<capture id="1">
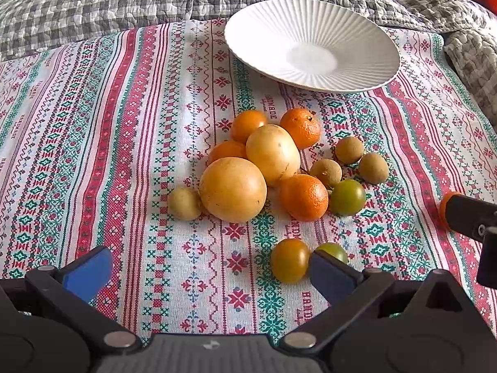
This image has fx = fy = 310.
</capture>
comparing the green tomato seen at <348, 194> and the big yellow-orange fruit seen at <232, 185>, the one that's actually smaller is the green tomato.
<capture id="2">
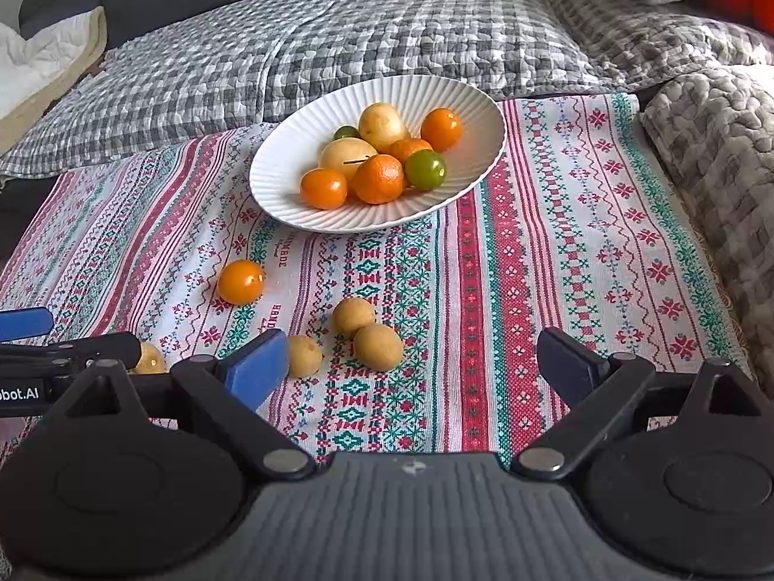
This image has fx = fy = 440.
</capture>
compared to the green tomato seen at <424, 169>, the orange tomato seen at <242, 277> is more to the left in this shot.
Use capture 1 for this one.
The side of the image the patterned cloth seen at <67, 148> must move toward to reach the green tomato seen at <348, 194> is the right.
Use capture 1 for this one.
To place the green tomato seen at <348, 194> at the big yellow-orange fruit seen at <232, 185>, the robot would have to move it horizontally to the left in the image.
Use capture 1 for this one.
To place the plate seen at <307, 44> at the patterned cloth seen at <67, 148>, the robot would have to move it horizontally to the left in the image.
